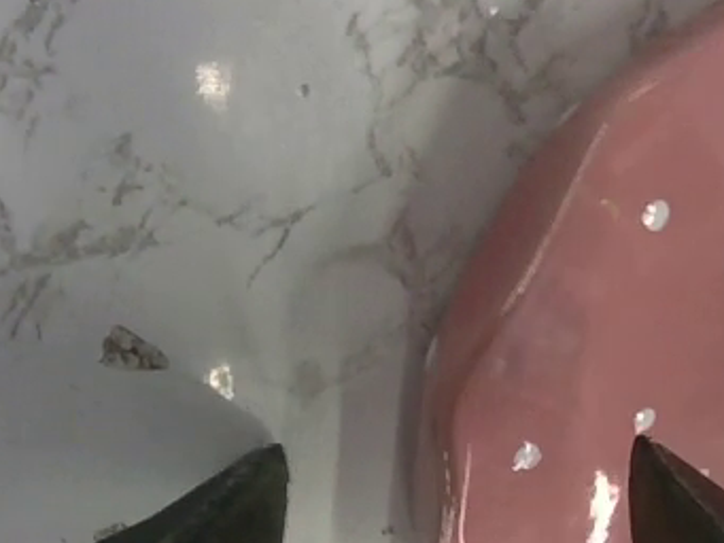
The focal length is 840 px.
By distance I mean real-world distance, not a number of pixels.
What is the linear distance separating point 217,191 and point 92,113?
2.1cm

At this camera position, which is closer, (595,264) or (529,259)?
(529,259)

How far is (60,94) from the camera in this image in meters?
0.117

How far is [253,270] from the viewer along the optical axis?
0.138 metres

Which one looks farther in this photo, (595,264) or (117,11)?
(595,264)

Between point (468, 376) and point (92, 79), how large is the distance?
0.246 feet

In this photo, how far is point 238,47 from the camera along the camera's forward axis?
12.6 cm

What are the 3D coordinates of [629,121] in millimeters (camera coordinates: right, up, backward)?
(45, 25, -139)

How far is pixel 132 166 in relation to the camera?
4.90 inches

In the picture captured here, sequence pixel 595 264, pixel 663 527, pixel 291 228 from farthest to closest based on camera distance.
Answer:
pixel 595 264 → pixel 291 228 → pixel 663 527

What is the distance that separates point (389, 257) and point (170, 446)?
1.94 inches

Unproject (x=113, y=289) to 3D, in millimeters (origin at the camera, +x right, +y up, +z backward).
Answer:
(-36, -3, -129)

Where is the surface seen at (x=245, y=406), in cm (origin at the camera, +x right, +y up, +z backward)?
(-2.0, -2.3, -14.6)

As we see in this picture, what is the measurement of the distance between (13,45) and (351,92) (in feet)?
0.156

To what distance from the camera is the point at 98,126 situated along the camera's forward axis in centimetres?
12.1

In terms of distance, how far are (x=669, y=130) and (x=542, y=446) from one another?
68 millimetres

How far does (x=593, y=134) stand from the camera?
0.429ft

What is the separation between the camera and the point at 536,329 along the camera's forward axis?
0.159 m

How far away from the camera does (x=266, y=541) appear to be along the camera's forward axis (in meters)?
0.133

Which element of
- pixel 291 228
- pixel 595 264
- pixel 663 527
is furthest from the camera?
pixel 595 264

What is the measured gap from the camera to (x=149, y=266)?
130mm

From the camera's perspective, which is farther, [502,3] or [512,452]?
[512,452]

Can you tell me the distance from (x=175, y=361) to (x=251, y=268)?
0.019 m
